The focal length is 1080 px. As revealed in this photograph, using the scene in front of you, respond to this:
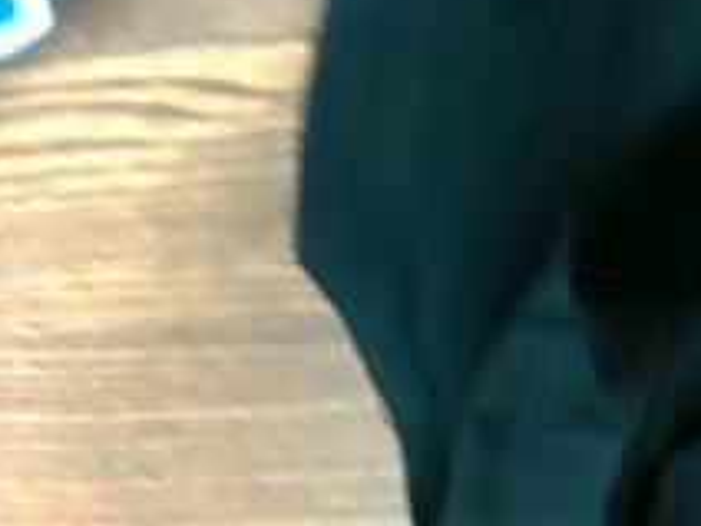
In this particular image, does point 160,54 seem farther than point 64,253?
No

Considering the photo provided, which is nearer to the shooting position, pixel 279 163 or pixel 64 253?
pixel 279 163

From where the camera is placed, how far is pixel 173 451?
322 mm

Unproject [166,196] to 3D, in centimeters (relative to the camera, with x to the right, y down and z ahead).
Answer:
(-4.4, -1.7, 28.9)

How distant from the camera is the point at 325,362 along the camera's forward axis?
0.965 ft

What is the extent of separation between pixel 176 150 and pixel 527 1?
0.097 m

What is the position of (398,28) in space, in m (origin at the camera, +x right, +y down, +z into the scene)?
(0.011, -0.053, 0.246)

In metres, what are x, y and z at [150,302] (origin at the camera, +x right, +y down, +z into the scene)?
(-0.050, 0.010, 0.303)

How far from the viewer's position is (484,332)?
0.264 meters

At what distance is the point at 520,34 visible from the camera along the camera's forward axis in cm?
23.9

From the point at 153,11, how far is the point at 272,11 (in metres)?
0.029

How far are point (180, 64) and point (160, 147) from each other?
22 mm

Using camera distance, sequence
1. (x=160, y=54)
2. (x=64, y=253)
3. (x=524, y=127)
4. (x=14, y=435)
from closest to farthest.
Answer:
1. (x=524, y=127)
2. (x=160, y=54)
3. (x=64, y=253)
4. (x=14, y=435)

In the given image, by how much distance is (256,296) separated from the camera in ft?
0.959

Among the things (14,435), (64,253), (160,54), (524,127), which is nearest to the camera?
(524,127)

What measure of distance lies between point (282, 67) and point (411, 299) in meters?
0.063

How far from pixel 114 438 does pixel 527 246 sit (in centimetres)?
13.7

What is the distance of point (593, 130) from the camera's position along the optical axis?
24.1cm

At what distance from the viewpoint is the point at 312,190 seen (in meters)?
0.270

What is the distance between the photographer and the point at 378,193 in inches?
10.35

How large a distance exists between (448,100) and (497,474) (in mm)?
96

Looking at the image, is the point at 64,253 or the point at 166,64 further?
the point at 64,253

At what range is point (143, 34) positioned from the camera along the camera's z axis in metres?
0.273
